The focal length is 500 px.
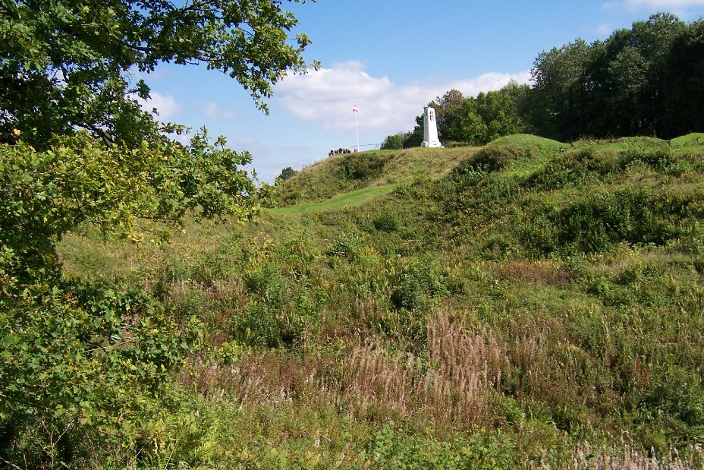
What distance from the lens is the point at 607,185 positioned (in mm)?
17814

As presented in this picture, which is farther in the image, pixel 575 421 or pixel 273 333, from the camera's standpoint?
pixel 273 333

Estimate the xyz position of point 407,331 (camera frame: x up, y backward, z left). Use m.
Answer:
(-1.91, -9.87, -1.09)

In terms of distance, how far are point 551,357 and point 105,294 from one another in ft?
22.5

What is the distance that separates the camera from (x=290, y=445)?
5580 mm

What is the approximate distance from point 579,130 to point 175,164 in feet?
150

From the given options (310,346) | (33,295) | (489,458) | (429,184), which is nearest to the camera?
(33,295)

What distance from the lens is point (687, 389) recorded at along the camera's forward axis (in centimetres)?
714

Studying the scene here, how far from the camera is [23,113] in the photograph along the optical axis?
507cm

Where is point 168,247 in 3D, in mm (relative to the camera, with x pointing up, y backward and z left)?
(-411, -16005, 5838)

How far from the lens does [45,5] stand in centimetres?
479

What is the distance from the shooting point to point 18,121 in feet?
16.7

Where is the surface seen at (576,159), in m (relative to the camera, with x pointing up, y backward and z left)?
(3.16, -20.62, -9.37)

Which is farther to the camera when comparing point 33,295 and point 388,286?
point 388,286

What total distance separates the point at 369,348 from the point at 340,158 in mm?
34052

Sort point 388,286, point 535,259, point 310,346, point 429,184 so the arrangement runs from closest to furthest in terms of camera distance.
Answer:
point 310,346 < point 388,286 < point 535,259 < point 429,184

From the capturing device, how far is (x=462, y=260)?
1591 cm

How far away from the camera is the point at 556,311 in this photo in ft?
32.4

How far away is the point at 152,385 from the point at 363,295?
23.4ft

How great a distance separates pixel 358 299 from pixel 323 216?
13448 mm

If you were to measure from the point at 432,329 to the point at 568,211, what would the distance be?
31.9 feet

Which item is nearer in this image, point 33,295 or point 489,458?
point 33,295

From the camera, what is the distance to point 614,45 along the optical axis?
40869 millimetres
